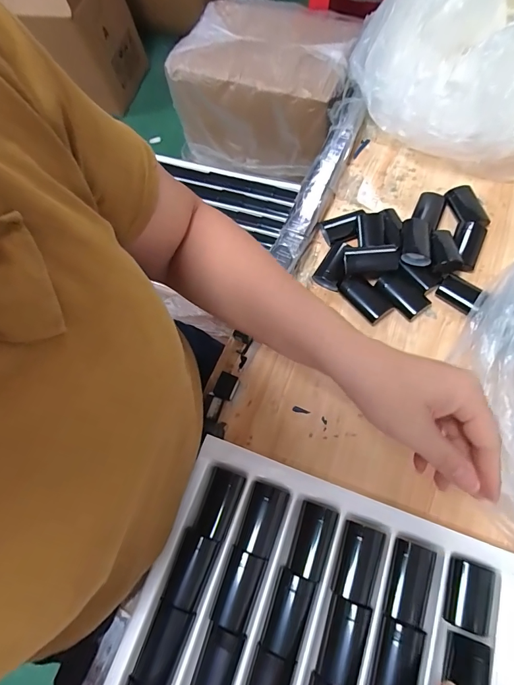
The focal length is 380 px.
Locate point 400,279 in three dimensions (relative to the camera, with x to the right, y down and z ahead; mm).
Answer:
(166, -73, 433)

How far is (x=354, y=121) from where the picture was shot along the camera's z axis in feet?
1.739

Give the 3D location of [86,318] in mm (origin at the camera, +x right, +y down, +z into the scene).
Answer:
(-85, -12, 195)

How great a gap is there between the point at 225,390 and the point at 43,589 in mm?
245

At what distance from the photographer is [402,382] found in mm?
251

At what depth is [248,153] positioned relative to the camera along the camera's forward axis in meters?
1.274

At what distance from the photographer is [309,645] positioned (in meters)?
0.320

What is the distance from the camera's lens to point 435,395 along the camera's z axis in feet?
0.818

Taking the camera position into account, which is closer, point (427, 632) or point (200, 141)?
point (427, 632)

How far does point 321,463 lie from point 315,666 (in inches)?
6.11

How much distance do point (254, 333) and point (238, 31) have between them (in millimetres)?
1271

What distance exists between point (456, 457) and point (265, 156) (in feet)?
3.994

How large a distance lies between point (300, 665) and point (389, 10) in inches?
29.57

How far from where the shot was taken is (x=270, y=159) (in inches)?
49.13

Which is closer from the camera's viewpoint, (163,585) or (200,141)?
(163,585)

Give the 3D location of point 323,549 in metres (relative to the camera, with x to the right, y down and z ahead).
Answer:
(0.058, 0.180, 0.341)

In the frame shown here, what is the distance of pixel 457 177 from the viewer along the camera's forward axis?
0.487m

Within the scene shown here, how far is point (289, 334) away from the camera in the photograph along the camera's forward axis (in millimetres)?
300

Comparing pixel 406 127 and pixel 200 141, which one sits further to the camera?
pixel 200 141

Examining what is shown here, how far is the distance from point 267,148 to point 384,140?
789 millimetres

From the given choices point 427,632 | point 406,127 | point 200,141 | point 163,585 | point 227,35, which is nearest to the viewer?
point 427,632

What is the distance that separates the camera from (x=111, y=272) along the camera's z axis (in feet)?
0.674

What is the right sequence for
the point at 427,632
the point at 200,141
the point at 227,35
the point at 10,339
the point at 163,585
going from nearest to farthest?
the point at 10,339 < the point at 427,632 < the point at 163,585 < the point at 227,35 < the point at 200,141
